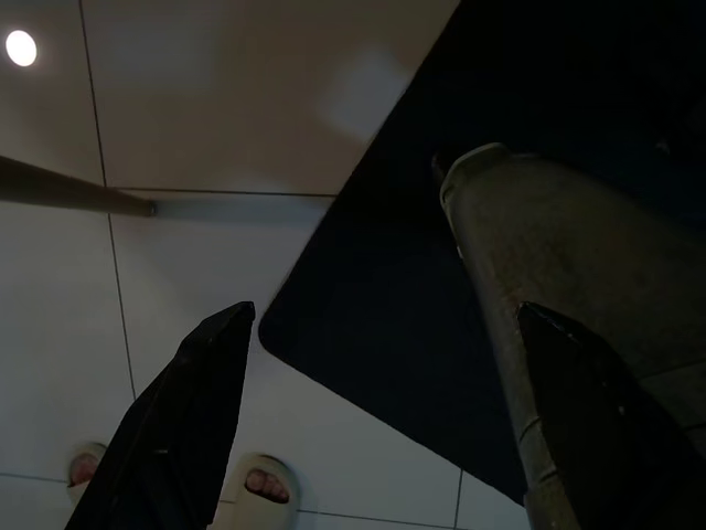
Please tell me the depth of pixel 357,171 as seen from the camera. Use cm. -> 46.7 centimetres
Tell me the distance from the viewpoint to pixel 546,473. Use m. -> 0.103 metres
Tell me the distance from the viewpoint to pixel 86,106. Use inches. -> 19.9 inches
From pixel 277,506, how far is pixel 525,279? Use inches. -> 22.2 inches
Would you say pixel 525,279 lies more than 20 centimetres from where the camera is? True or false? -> false
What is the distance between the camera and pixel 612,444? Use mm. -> 72 millimetres
